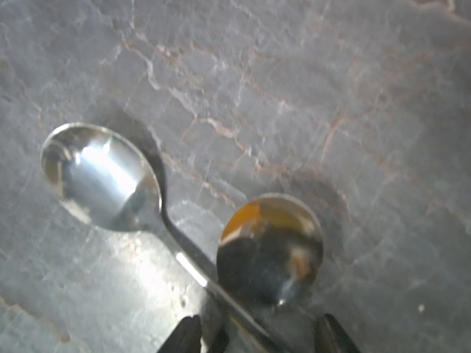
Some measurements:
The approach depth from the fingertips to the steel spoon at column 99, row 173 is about 2.2 centimeters.
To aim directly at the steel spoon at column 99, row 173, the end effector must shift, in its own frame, up.
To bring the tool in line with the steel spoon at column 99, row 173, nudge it left.
